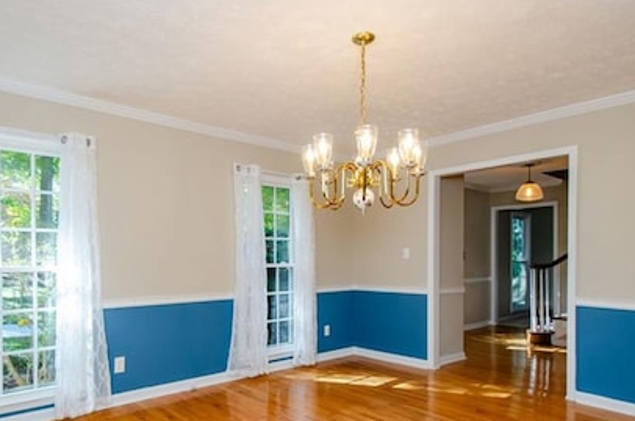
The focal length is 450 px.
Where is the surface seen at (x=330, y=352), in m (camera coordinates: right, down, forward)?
(0.15, 1.79, 5.55)

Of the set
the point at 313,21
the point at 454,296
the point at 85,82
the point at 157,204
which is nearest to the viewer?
the point at 313,21

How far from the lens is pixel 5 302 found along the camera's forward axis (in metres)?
3.26

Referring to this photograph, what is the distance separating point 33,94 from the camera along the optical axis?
136 inches

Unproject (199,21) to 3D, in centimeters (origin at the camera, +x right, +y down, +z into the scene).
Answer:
(-66, -103, 256)

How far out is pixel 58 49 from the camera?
2846 mm

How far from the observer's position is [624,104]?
4.01 meters

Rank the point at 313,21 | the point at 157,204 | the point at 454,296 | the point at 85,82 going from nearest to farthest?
the point at 313,21, the point at 85,82, the point at 157,204, the point at 454,296

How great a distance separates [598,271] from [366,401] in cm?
229

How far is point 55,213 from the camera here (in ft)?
11.6

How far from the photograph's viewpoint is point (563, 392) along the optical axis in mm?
4318

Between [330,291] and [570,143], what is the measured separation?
117 inches

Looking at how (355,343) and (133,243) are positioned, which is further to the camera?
(355,343)

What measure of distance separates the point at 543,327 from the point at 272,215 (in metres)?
4.31

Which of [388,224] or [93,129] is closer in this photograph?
[93,129]

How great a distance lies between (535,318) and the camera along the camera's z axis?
6.67m

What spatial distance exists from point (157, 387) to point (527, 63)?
394cm

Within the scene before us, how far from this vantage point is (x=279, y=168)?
521 centimetres

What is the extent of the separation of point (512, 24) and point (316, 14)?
1.10m

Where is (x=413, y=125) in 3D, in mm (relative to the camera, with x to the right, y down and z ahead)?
(938, -821, 4694)

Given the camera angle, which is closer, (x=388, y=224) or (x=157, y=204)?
(x=157, y=204)

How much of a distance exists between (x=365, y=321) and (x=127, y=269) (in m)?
3.10

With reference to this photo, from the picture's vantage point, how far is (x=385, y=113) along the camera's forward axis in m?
4.22
